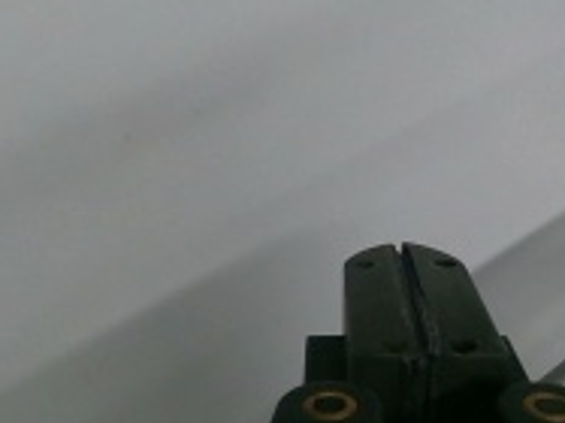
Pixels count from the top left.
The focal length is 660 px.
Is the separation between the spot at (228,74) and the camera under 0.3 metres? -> Yes.
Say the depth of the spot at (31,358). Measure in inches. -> ~5.4 inches.
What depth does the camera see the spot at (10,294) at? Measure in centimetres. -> ~14.2 centimetres.
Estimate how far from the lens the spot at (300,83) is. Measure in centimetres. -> ~16.5 centimetres.
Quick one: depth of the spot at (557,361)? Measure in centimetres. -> ~13.7 centimetres.
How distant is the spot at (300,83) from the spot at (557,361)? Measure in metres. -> ~0.089 metres.
